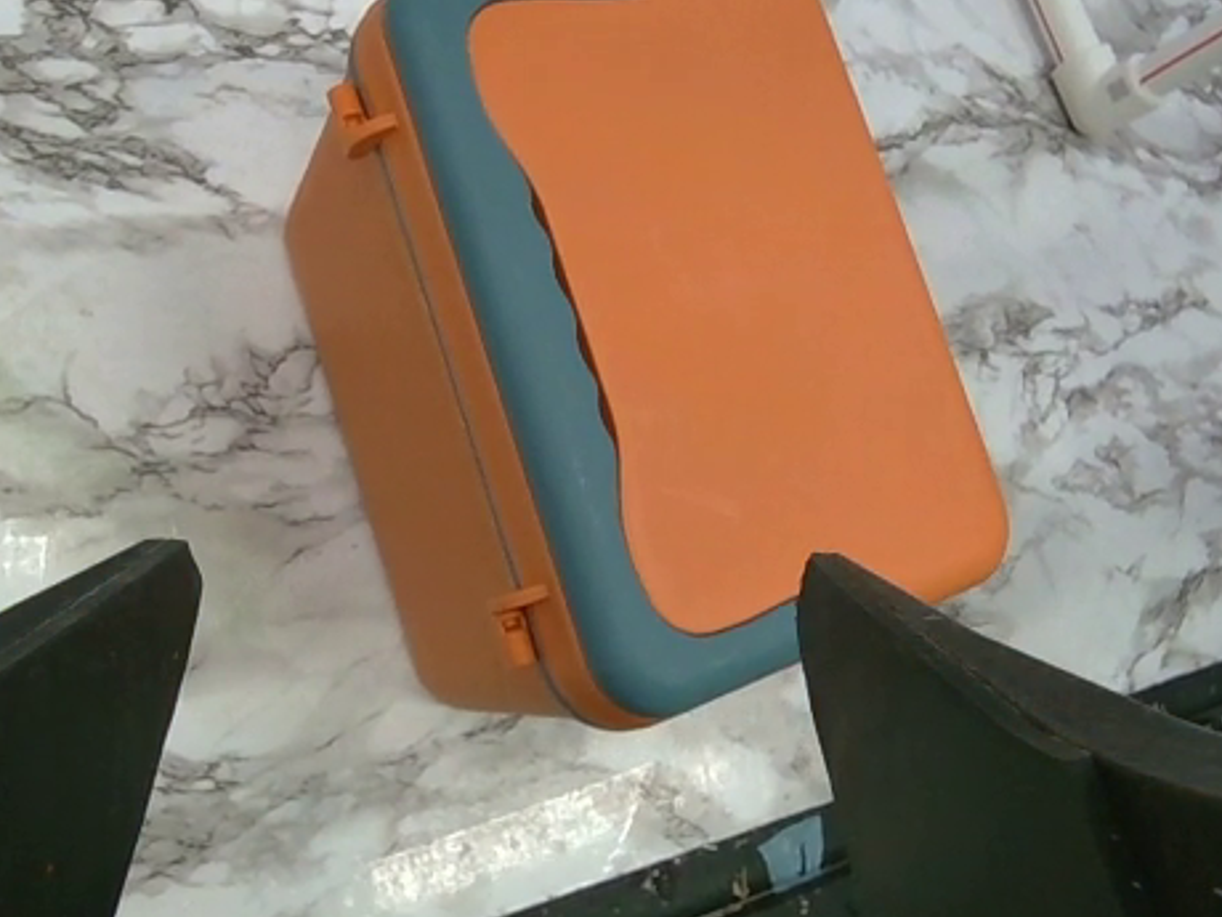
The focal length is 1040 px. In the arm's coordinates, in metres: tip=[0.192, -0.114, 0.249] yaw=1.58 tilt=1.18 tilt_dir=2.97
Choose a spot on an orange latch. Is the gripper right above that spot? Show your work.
Orange latch: pixel (359, 131)
Where the gripper would land: (236, 669)
Error right in the image: about 0.002 m
Error up in the image: about 0.134 m
Image right, in the arm's axes = (cos(yaw), sin(yaw)) = (cos(1.58), sin(1.58)) = (-0.009, 1.000)
Image up, in the arm's axes = (-sin(yaw), cos(yaw)) = (-1.000, -0.009)
Move = error right * image right + error up * image up = 0.002 * (-0.009, 1.000) + 0.134 * (-1.000, -0.009) = (-0.134, 0.001) m
Goal = tip + move = (0.192, -0.114) + (-0.134, 0.001) = (0.058, -0.113) m
Length of the move = sqrt((-0.134)^2 + 0.001^2) = 0.134 m
Lined up (within 0.02 m)? 0.134 >= 0.02, so no
